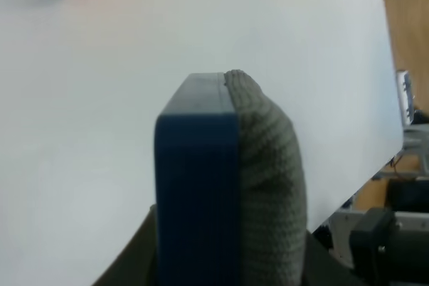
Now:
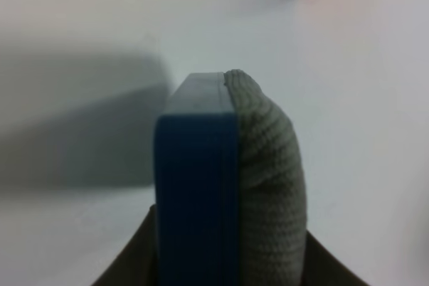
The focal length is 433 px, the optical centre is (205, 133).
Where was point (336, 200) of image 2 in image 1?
[123, 170]
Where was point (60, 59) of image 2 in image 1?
out of view
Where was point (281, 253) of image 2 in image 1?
on the gripper
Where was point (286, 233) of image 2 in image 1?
on the gripper
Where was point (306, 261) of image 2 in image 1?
on the gripper
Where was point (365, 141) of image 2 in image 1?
[149, 122]
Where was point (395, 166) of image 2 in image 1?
hidden
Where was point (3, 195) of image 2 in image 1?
out of view
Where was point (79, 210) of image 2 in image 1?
out of view
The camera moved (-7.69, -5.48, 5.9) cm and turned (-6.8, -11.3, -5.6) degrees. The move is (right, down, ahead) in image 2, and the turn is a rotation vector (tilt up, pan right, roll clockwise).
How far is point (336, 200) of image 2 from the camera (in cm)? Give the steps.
Match in image 1: (123, 170)
Lens distortion: small
With the camera's turn undone = (123, 170) rotated by (6.8, 11.3, 5.6) degrees = (209, 114)
Disparity in x = 209 - 336 = -127 px
Pixels from centre = 209 - 205 = 4 px
Depth = (focal length * move right - pixels from centre * move ahead) / disparity = (433 * (-7.69) - 4 * 5.9) / (-127) = (-3329.77 - 23.6) / (-127) = -3353.37 / (-127) = 26.4 cm
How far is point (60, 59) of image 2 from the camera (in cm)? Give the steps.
Match in image 1: out of view, so can't triangulate
Estimated depth: about 15.8 cm
